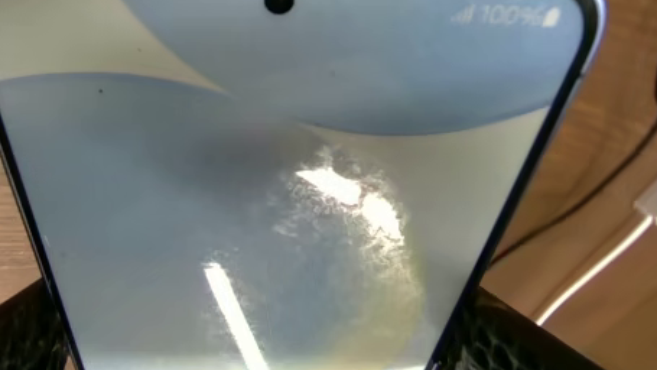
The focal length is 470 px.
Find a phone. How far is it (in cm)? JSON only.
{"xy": [276, 101], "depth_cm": 6.0}
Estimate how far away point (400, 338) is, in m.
0.087
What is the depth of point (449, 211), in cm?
7.0
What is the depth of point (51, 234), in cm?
7.2
